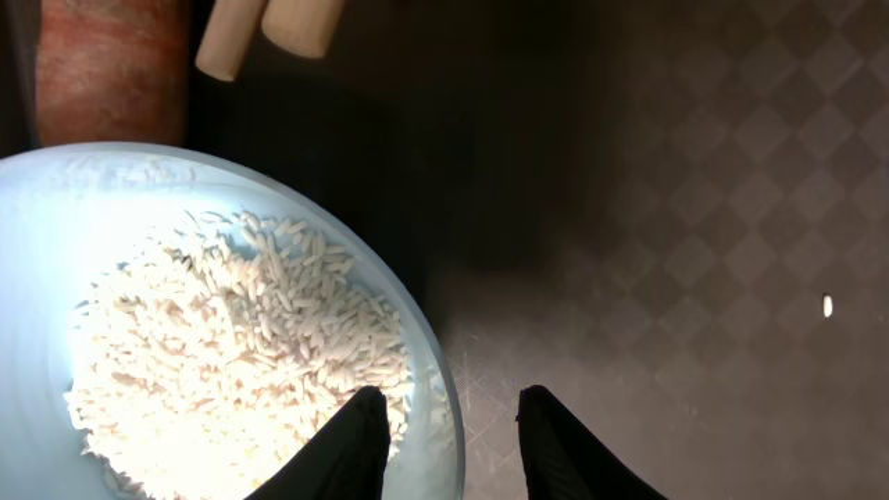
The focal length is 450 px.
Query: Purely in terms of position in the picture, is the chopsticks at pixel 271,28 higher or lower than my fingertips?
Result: higher
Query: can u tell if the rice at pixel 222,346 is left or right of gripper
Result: left
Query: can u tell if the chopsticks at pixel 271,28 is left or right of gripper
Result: left
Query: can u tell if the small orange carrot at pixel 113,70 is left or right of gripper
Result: left
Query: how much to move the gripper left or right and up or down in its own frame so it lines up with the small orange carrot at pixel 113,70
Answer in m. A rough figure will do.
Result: 0.07 to the left; 0.07 up
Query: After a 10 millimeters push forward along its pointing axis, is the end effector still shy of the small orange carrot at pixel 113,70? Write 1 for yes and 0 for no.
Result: 1
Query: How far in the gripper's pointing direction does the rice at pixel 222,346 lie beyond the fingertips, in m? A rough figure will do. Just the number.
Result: 0.02
